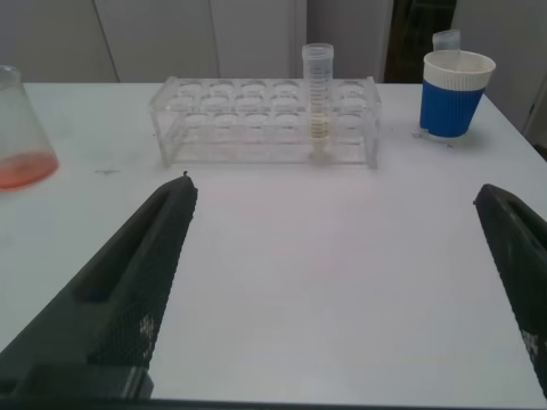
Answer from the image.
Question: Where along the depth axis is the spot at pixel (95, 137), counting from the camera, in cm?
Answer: 49.6 cm, roughly.

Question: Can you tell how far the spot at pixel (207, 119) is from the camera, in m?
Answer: About 0.406 m.

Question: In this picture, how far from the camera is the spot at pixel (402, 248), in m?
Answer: Around 0.310 m.

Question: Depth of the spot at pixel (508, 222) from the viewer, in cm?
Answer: Looks like 9.8 cm.

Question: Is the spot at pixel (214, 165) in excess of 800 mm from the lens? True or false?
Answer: false

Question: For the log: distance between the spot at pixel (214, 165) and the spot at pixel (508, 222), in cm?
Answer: Estimated: 35.8 cm.

